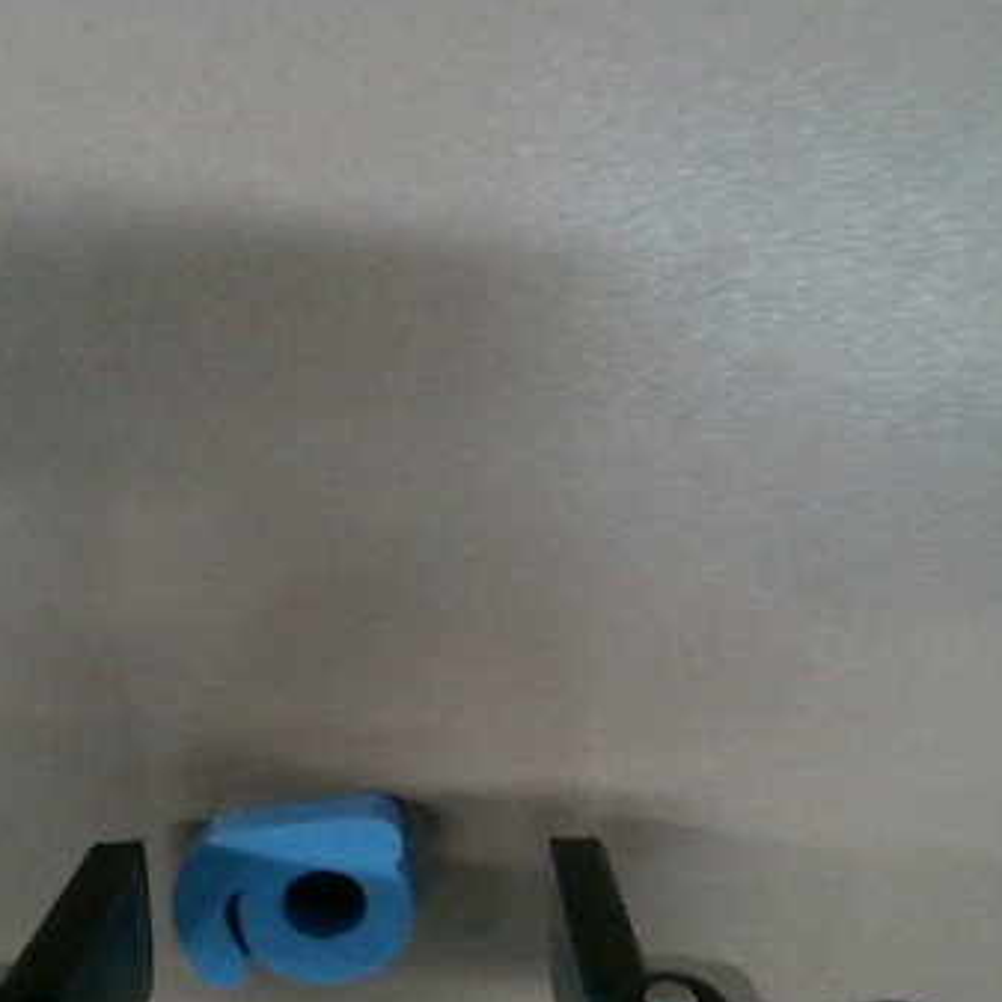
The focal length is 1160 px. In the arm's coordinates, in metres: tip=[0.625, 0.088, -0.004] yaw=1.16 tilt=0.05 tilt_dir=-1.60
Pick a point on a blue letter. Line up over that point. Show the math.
Blue letter: at (310, 902)
Where the gripper would land: (347, 890)
Offset right in the picture ~ -0.004 m
Offset up in the picture ~ 0.000 m
Picture right, in the arm's axes = (cos(yaw), sin(yaw)) = (cos(1.16), sin(1.16)) = (0.399, 0.917)
Picture up, in the arm's axes = (-sin(yaw), cos(yaw)) = (-0.917, 0.399)
Move = offset right * picture right + offset up * picture up = -0.004 * (0.399, 0.917) + 0.000 * (-0.917, 0.399) = (-0.002, -0.004) m
Target = tip + move = (0.625, 0.088) + (-0.002, -0.004) = (0.623, 0.084) m
Distance to move = sqrt((-0.002)**2 + (-0.004)**2) = 0.004 m
Already lined up (within 0.02 m)? 0.004 < 0.02, so yes
